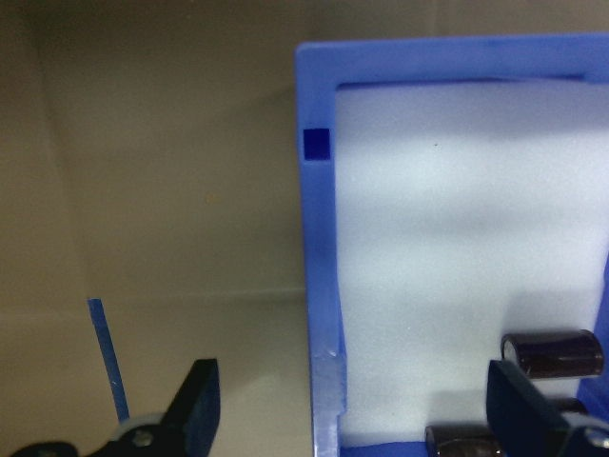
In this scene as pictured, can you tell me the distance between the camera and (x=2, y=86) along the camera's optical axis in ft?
0.855

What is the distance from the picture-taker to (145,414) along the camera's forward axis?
34.5 centimetres

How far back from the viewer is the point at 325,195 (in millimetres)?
146

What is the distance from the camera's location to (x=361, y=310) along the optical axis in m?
0.310

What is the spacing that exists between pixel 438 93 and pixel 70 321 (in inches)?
11.53

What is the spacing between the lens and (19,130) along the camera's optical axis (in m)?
0.270

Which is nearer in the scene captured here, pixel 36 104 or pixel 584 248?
pixel 36 104

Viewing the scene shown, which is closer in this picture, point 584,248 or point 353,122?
point 353,122

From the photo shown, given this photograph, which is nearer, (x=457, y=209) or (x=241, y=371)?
(x=457, y=209)

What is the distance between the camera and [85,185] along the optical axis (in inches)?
11.08

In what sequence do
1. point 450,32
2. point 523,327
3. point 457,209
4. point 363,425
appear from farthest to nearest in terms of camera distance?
point 363,425, point 523,327, point 457,209, point 450,32

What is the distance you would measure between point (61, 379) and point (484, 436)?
0.324 meters

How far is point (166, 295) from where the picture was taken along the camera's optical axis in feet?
1.012

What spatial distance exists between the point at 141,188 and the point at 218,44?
10.2 cm

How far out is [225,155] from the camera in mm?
275

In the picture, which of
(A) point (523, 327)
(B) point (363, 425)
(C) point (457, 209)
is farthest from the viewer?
(B) point (363, 425)

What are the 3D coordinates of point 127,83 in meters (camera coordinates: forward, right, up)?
(0.260, -0.107, 0.086)

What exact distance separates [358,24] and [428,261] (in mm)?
155

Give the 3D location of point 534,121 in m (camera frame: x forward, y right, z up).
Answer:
(0.267, 0.137, 0.065)

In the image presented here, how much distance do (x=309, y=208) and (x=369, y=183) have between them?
0.139 m

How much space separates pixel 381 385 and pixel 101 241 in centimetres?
22.5

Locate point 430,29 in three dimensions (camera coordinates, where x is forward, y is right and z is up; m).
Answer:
(0.250, 0.069, 0.113)

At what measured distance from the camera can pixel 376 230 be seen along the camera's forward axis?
290 mm
